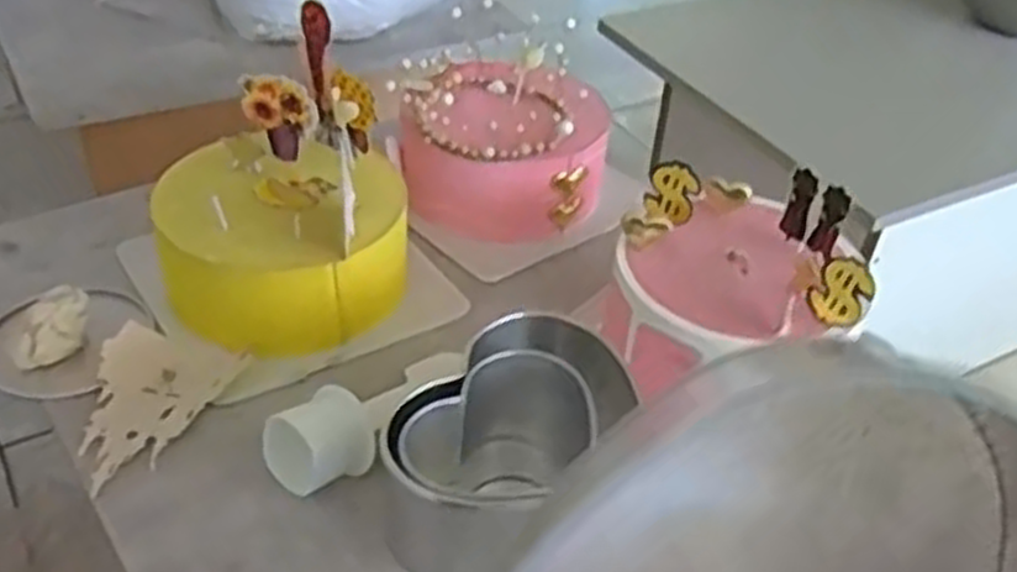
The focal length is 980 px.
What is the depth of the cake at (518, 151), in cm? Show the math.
Edge pixels: (398, 144), (608, 144)
Actual size: about 18.0 cm
Apparent size = 608 - 398 = 210 px
Distance = focal length * actual size / apparent size = 980 * 18.0 / 210 = 84.0 cm
